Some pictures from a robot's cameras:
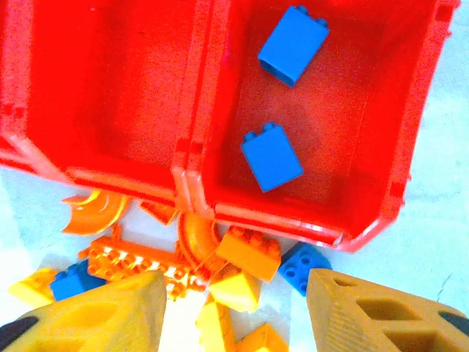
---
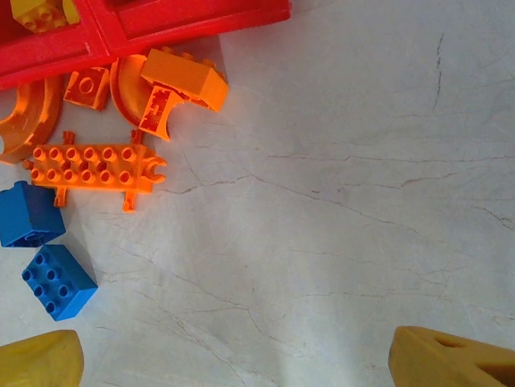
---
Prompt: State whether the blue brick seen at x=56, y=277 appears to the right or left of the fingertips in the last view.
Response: left

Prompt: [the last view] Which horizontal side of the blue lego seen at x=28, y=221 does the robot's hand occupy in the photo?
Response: right

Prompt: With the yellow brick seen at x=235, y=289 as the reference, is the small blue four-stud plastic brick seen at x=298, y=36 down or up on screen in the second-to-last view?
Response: up

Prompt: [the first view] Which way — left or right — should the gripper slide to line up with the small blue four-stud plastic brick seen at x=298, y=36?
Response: right

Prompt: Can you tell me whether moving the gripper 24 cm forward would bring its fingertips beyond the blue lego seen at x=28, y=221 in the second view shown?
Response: yes

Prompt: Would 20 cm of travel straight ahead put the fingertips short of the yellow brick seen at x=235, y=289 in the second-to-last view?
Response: no

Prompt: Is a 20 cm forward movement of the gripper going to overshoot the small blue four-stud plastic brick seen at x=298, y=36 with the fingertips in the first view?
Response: yes

